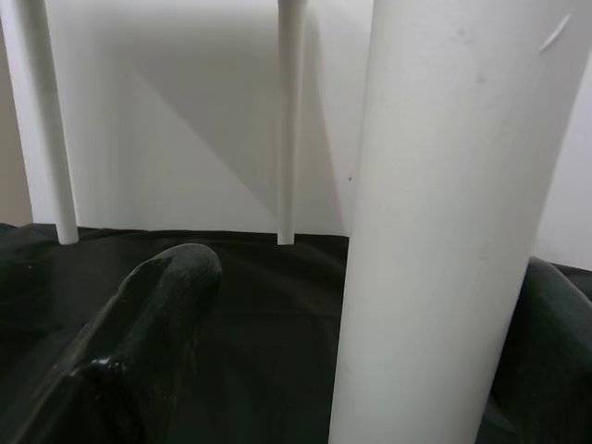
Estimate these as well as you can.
Distance of point (26,220) from the lens?
1. 117 centimetres
2. 58 centimetres
2
Distance of point (385,139) from the lens?
1. 10 centimetres
2. 7 centimetres
3. 4 centimetres
2
Distance of point (539,205) from the lens?
1. 1 centimetre
2. 3 centimetres
3. 6 centimetres
3
Distance of point (507,315) from the lens?
1. 4 centimetres
2. 21 centimetres
3. 7 centimetres
4. 12 centimetres
3
Distance of point (528,406) from the lens?
1. 7 centimetres
2. 3 centimetres
3. 4 centimetres
1
